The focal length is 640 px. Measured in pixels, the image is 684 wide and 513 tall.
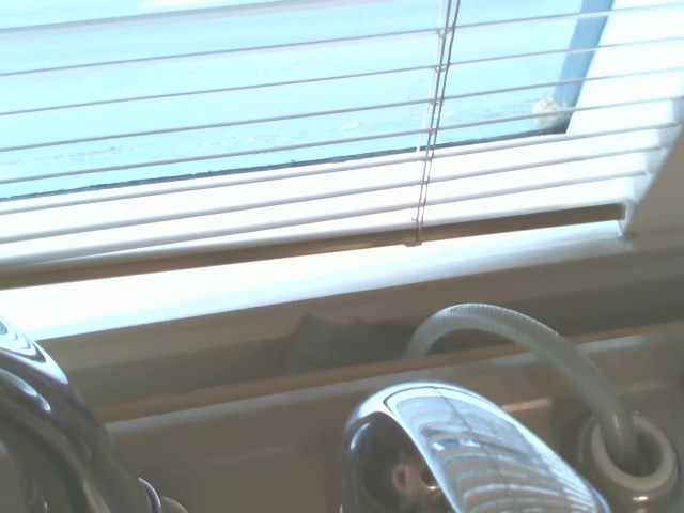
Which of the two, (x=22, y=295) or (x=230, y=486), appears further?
(x=22, y=295)

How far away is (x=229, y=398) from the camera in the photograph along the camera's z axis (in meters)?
0.308

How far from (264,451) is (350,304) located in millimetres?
206

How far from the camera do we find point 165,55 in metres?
0.370

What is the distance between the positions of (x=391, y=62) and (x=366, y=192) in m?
0.109

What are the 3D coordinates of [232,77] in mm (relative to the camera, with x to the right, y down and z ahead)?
(-73, -113, 397)

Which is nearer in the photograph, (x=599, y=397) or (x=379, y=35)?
(x=599, y=397)

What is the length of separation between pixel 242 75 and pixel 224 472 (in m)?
0.236

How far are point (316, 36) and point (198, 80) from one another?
0.255 feet

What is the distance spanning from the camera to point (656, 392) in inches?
12.57

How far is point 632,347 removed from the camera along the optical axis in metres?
0.334

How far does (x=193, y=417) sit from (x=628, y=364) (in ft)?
0.714

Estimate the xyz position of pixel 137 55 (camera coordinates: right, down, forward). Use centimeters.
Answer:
(-12.2, -11.7, 36.8)

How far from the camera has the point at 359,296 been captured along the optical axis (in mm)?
489

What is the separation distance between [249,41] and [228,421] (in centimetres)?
21.5

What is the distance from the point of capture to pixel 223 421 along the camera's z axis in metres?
0.300

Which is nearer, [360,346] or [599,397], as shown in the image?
[599,397]

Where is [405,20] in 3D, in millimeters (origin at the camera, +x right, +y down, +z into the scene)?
(32, -142, 382)

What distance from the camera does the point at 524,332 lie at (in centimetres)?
29.4

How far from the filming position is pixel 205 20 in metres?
0.354

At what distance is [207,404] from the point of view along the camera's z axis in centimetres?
30.5
